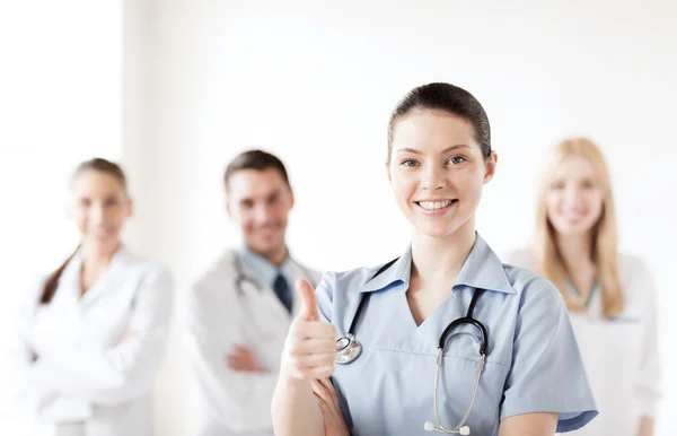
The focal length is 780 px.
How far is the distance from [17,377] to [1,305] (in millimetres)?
1180

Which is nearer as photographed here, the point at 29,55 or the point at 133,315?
the point at 133,315

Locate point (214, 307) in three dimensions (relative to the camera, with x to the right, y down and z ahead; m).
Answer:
(-0.42, 0.30, 2.66)

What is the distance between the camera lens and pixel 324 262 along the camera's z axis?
414 centimetres

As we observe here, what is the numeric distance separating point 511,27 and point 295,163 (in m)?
1.30

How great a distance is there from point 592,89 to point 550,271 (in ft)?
5.05

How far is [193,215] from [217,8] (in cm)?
117

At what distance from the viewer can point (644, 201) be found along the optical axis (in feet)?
11.9

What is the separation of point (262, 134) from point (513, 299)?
3136mm

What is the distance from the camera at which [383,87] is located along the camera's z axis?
13.4ft

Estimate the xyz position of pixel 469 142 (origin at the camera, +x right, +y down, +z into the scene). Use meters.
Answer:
(0.22, -0.13, 1.31)

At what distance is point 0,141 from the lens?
3.94 meters

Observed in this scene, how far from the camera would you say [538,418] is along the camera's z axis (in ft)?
4.02

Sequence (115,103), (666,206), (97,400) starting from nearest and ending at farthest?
(97,400)
(666,206)
(115,103)

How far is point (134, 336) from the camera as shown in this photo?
2752 mm

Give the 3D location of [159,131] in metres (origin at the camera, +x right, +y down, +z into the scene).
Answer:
(-1.03, -0.50, 4.50)

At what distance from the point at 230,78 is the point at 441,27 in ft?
3.99

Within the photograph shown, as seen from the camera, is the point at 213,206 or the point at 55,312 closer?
the point at 55,312

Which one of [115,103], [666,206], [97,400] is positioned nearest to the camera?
[97,400]

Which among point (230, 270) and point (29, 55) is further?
point (29, 55)

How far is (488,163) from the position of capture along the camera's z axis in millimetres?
1374

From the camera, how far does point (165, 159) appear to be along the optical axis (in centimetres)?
448

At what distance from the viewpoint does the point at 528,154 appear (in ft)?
12.5
